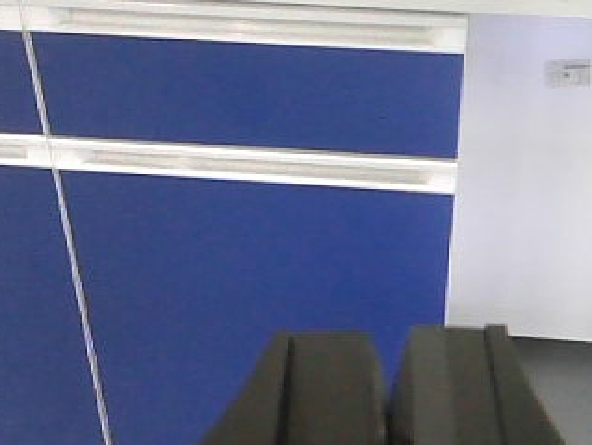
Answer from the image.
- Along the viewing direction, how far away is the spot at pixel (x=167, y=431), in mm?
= 1093
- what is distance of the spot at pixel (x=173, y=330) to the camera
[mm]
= 1004
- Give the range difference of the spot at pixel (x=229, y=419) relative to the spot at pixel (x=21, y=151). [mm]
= -815
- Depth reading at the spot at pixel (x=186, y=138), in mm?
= 868
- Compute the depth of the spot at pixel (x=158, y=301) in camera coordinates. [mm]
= 984
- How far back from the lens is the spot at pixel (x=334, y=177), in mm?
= 861
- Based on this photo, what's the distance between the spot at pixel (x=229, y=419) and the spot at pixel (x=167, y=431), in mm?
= 1031
